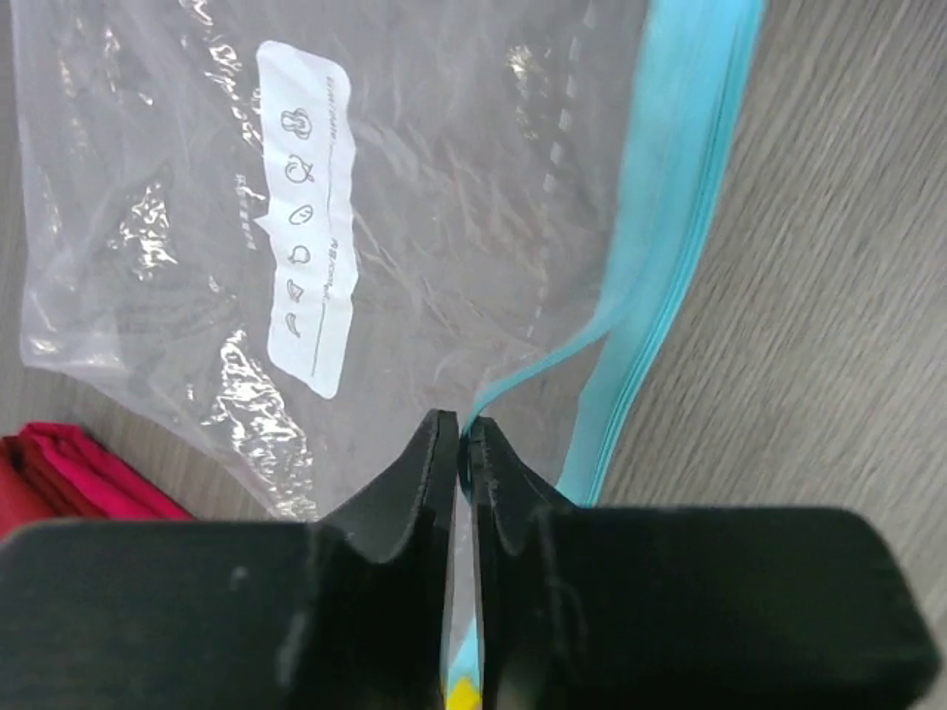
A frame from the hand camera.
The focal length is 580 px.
1. Please estimate the real-world length of the white label seen at <304, 88>, taking its longest visible dimension. Roughly is fine.
14 centimeters
2. please estimate depth for the red cloth seen at <99, 477>
Roughly is fine.
30 centimeters
3. Estimate the camera's range to the white label seen at <304, 88>. Roughly is fine.
24 centimeters
